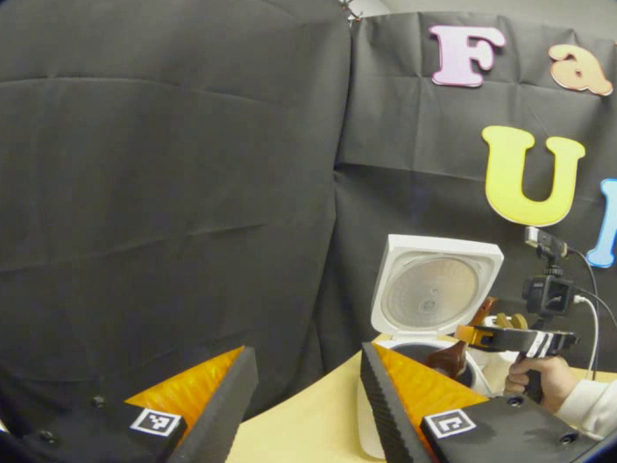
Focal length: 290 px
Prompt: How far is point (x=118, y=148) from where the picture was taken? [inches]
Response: 18.2 in

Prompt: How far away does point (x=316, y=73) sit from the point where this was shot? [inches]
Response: 34.7 in

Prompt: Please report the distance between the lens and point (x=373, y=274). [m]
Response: 1.012 m

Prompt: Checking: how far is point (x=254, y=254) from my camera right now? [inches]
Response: 33.2 in

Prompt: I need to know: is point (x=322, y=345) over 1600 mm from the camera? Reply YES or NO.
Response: NO

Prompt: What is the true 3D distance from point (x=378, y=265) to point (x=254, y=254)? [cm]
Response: 45.6 cm

